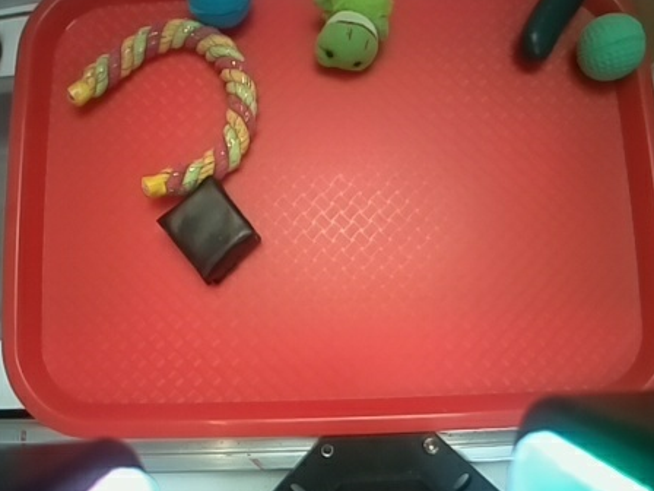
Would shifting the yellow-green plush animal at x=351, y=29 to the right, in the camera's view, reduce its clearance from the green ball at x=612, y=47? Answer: yes
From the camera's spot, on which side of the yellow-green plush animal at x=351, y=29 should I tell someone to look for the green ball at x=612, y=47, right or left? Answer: right
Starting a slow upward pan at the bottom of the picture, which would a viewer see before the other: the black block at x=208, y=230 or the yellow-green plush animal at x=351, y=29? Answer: the black block
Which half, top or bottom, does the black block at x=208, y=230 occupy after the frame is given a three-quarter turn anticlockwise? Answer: top
